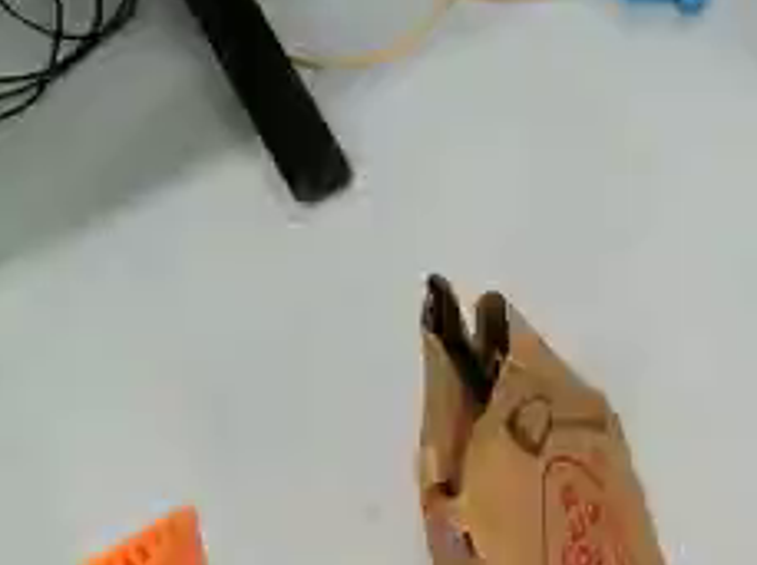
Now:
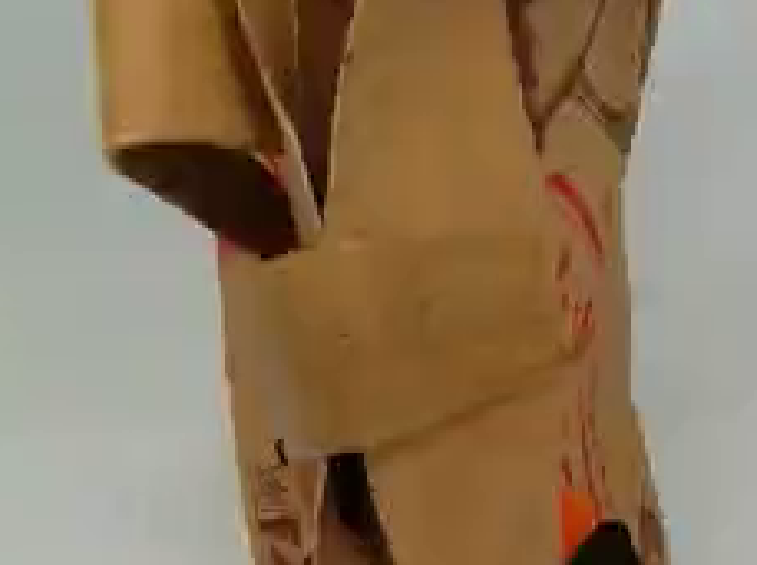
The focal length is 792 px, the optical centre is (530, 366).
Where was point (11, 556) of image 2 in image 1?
out of view
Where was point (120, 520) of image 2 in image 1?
out of view
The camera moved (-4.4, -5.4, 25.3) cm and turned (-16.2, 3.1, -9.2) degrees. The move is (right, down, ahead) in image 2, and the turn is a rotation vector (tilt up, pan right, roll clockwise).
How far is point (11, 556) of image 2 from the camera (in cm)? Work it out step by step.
Match in image 1: out of view, so can't triangulate
Depth ~ 46.9 cm
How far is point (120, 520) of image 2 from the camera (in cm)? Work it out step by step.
Match in image 1: out of view, so can't triangulate
Depth ~ 47.5 cm
